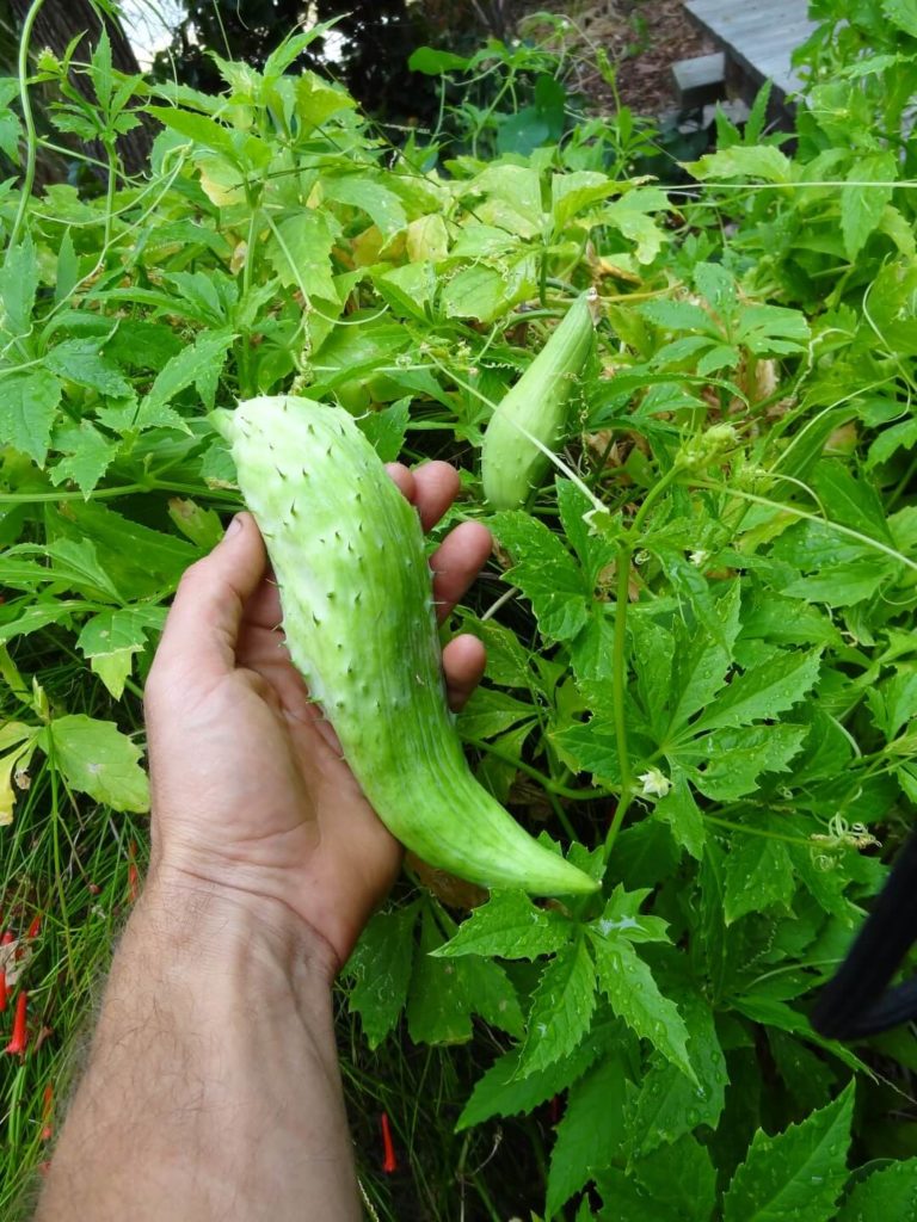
1. What's the pale green spiny cucumber @ (375, 639)'s width, in cm? Use a full sentence.
The pale green spiny cucumber @ (375, 639) measures 5.1 centimeters across.
2. Looking at this photo, what's the depth of the pale green spiny cucumber @ (375, 639), in cm? Use a full sentence.
From the lens, the pale green spiny cucumber @ (375, 639) is about 47.0 centimeters away.
3. I'd like the distance from the camera to the green plant stalk @ (619, 698). Report lengths in cm. Use a full sentence.
The range from the camera to the green plant stalk @ (619, 698) is 41.9 centimeters.
